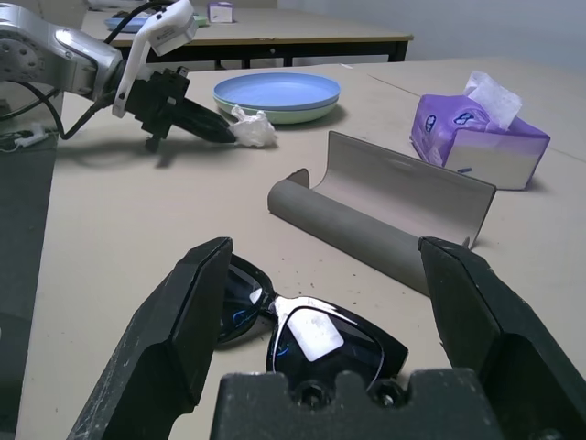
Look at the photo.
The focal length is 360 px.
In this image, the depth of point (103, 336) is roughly 7.6 inches.
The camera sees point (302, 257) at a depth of 10.4 inches.
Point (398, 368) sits 6.8 inches from the camera.
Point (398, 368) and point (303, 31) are 56.9 inches apart.
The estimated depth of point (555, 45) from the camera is 51.4 inches.
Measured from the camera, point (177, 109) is 15.0 inches away.
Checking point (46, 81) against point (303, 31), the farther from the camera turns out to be point (303, 31).
